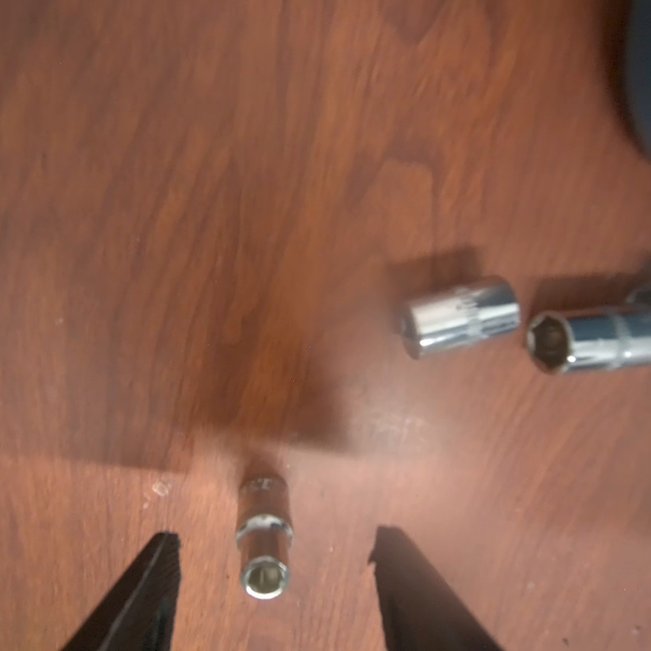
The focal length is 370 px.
aim check on the small chrome socket @ (265, 535), tolerance 2 cm
Yes

